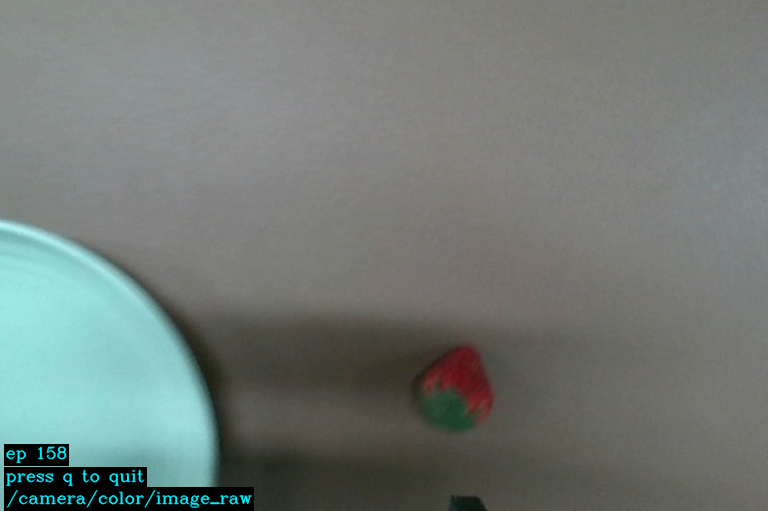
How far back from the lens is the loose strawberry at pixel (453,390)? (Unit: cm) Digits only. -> 24.4
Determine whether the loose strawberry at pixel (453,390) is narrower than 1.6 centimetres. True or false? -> False
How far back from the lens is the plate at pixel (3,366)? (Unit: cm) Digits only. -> 25.8
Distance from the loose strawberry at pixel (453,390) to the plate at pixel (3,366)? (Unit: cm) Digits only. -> 18.7
